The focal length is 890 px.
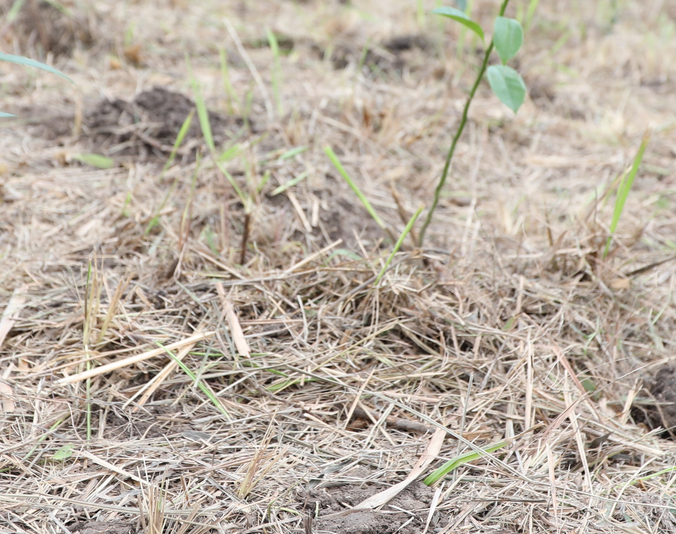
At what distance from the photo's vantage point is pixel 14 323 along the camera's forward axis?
1.19 metres

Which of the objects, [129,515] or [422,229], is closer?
[129,515]

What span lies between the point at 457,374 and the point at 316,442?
10.0 inches

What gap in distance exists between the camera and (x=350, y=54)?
243 centimetres

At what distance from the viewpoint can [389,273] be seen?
4.44 feet

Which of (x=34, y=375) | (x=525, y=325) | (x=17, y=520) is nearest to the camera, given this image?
(x=17, y=520)

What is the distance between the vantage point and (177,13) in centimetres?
254

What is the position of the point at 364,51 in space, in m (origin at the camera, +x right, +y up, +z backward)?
(0.07, 0.58, -2.40)

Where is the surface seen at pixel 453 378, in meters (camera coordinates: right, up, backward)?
(0.14, -0.14, -1.27)

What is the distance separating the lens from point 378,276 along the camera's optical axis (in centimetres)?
133

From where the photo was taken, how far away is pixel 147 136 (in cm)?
171

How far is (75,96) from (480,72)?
3.07 ft

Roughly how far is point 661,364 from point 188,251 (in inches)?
26.6

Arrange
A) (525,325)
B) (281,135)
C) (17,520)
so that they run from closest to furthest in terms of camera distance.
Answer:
(17,520)
(525,325)
(281,135)

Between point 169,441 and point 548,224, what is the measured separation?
0.78 meters

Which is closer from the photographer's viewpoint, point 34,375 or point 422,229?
point 34,375

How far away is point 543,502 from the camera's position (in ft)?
3.48

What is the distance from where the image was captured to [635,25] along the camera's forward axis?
333 cm

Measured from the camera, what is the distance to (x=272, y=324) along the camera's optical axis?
1275 millimetres

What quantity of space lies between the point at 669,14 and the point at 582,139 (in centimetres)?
168

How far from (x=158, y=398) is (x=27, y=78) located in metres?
1.14

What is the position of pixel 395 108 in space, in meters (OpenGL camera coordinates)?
(0.12, 0.35, -2.01)

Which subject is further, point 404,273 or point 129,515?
point 404,273
